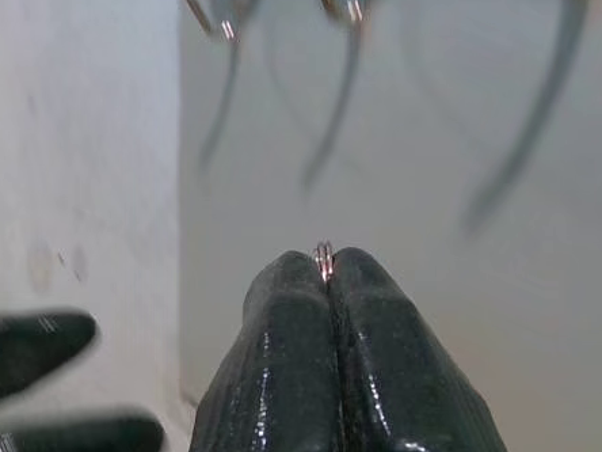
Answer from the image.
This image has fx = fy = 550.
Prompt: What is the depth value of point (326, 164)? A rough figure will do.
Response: About 16 centimeters

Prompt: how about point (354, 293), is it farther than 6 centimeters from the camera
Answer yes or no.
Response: Yes

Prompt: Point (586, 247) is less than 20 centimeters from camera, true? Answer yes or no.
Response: Yes

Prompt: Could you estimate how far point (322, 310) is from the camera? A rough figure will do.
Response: About 7 centimeters

